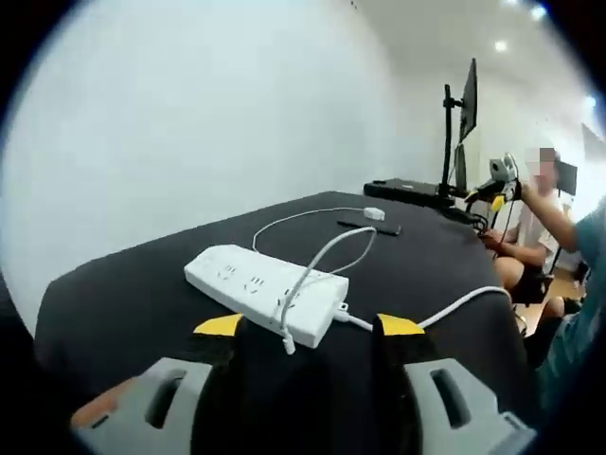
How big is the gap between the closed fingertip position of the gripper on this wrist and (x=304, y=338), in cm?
6.1

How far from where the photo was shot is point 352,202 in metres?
0.783

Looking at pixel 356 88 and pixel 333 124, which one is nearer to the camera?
pixel 333 124

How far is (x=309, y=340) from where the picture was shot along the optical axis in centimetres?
15.9

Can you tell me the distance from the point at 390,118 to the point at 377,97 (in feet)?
1.421

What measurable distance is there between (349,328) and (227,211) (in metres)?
0.484

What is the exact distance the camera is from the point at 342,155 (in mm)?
1038

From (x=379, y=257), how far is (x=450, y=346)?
215 mm

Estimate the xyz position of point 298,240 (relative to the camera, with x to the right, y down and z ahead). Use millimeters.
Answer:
(-16, 26, 415)

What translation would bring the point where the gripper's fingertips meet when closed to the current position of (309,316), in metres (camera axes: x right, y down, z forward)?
(0.005, 0.030, 0.046)

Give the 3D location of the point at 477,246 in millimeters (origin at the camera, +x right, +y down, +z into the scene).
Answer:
(437, 49, 371)

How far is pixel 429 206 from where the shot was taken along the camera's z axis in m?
1.186

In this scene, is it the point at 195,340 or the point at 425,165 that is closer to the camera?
the point at 195,340

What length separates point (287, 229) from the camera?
47.1 centimetres

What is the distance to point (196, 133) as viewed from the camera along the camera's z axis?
41.0 cm

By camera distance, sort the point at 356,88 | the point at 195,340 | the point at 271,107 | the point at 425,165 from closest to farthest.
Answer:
the point at 195,340 < the point at 271,107 < the point at 356,88 < the point at 425,165

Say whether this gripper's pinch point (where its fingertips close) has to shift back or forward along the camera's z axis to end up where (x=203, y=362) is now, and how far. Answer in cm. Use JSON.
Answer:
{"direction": "back", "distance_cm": 6.5}

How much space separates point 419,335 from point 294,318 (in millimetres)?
116

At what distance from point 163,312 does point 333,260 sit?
0.273m

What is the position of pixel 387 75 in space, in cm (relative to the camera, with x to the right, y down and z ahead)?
(81.8, -153.2, 146.1)

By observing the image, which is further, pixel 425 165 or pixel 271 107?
pixel 425 165

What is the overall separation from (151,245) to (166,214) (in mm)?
88

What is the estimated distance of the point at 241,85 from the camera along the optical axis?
465 millimetres

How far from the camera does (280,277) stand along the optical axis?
8.86 inches

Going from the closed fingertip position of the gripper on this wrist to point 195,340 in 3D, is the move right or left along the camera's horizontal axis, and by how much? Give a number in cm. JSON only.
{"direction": "left", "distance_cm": 5.0}

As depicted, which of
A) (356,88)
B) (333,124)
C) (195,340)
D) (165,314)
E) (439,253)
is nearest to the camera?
(195,340)

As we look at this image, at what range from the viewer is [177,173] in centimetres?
40.0
